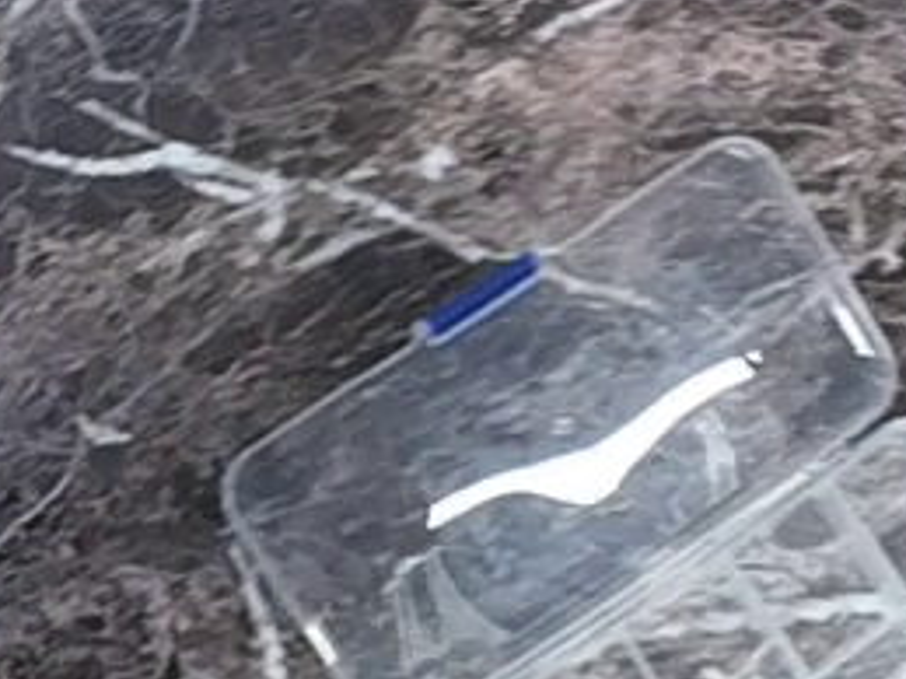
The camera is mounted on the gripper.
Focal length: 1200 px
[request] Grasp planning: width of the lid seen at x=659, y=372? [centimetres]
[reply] roughly 7.2 centimetres
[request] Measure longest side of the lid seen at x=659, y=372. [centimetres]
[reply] Somewhere around 14.4 centimetres.
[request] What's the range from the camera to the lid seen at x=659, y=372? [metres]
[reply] It's about 0.252 metres away.
